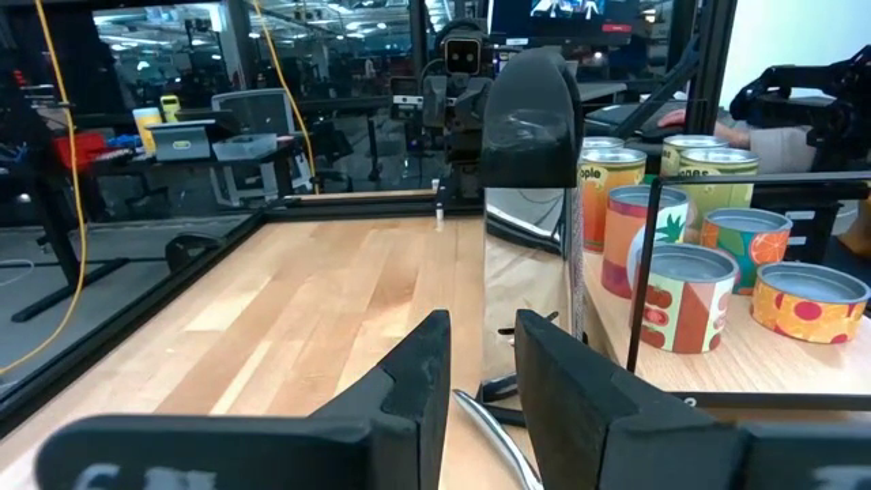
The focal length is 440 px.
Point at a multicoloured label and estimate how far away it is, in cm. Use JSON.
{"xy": [757, 249], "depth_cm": 35.9}
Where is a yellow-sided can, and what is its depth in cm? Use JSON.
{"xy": [678, 143], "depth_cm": 47.7}
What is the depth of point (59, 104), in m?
1.992
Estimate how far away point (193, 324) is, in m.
0.470
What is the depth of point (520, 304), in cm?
28.5
